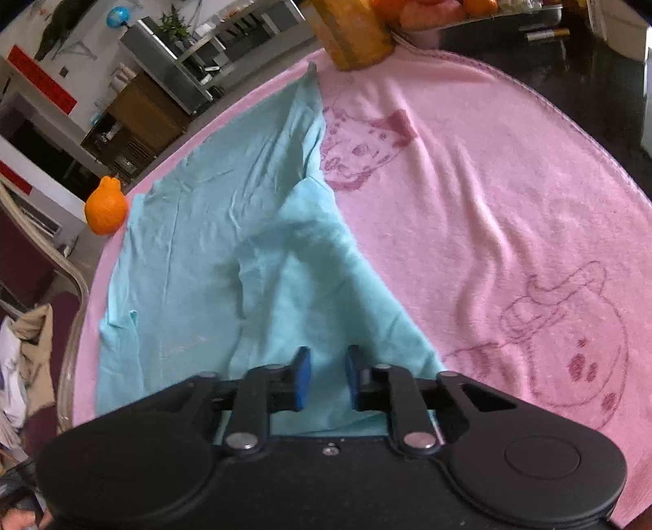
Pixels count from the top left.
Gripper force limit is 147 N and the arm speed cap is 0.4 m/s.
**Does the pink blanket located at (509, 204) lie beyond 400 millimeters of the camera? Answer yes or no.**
no

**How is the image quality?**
The scene is evenly lit and mostly clear, with a wide-angle look.

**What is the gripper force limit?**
147 N

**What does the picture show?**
A black gripper faces a teal cloth partly folded on a pink blanket with cartoon designs, with oranges, a jar and furniture around it.

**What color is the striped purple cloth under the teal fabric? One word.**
Pink

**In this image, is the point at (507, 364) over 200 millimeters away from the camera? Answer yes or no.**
no

